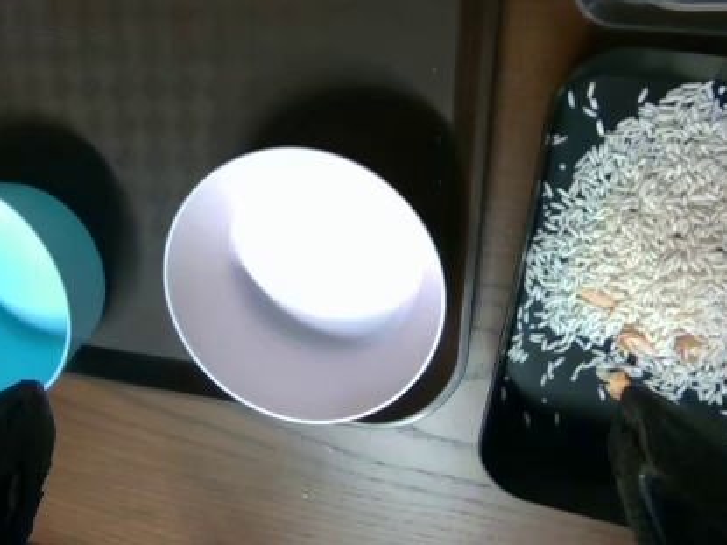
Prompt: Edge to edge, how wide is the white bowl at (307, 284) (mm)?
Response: 119 mm

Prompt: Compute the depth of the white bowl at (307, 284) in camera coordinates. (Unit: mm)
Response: 277 mm

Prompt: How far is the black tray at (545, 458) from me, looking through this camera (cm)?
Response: 26.4 cm

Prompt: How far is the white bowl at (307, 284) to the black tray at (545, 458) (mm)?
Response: 138 mm

